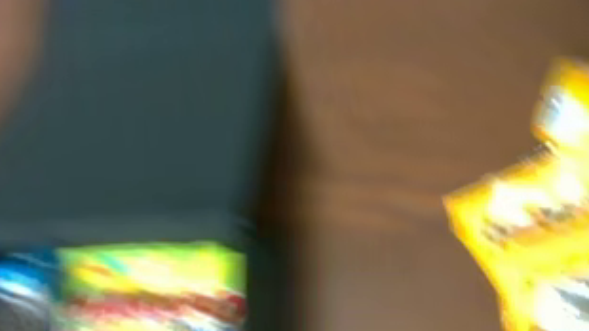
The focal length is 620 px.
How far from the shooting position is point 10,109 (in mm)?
468

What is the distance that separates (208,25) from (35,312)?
0.761 ft

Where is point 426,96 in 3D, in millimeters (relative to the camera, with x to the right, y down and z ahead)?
(93, -49, 429)

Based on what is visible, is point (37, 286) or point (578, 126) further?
point (37, 286)

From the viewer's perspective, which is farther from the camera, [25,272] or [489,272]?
[25,272]

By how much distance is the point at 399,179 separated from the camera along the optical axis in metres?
0.416

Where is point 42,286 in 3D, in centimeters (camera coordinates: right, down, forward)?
(-15.8, 7.8, 42.2)

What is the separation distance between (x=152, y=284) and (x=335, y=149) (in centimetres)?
14.9

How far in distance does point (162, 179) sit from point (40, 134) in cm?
10.7

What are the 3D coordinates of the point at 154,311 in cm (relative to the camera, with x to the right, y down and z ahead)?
(-8.7, 9.3, 40.6)

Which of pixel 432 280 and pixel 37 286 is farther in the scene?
pixel 37 286

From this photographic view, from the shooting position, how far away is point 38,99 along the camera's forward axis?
0.469m

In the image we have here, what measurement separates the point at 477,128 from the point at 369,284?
5.10 inches

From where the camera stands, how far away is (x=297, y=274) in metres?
0.416

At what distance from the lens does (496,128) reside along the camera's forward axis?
409 millimetres

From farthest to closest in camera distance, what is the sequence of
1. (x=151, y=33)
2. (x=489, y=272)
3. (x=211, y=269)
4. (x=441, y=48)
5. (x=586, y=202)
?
(x=151, y=33), (x=441, y=48), (x=211, y=269), (x=489, y=272), (x=586, y=202)

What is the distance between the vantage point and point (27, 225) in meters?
0.387

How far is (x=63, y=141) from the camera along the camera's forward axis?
0.431m

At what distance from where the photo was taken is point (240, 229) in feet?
1.173

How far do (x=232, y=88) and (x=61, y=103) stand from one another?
121mm

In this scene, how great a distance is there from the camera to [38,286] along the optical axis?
42.0cm

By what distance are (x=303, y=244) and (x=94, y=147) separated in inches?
5.74

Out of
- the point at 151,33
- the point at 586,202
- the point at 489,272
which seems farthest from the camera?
the point at 151,33
